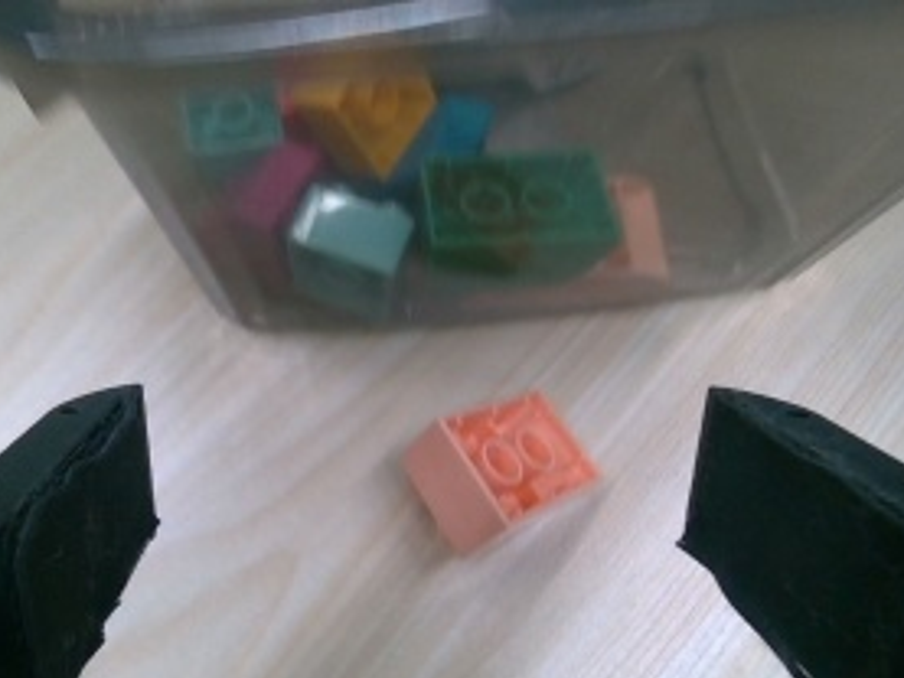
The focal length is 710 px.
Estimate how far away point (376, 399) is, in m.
0.217
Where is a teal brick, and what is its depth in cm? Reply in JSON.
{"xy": [350, 233], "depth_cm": 16.3}
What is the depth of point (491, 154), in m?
0.137
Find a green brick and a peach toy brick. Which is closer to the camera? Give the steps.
Green brick: at (520, 206), depth ≈ 15.8 cm
Peach toy brick: at (494, 461), depth ≈ 18.5 cm
Depths: 15.8 < 18.5
Closer to the camera: green brick
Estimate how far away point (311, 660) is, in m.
0.190
